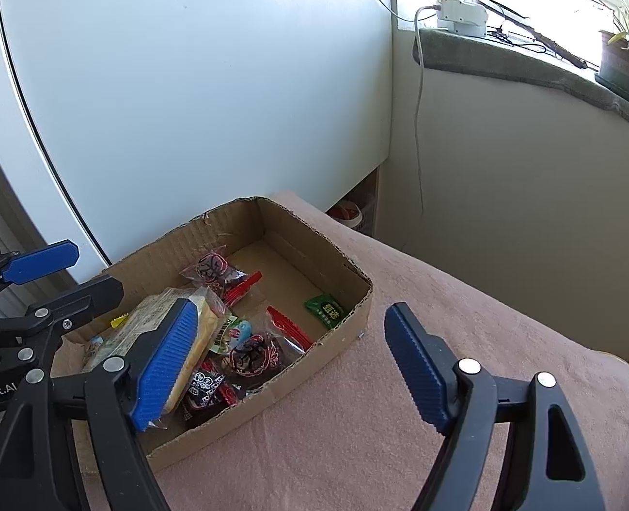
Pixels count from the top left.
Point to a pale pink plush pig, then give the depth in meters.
Not visible

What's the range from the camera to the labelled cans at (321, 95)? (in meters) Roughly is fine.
Can't see any labelled cans

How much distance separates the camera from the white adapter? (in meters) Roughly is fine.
0.40

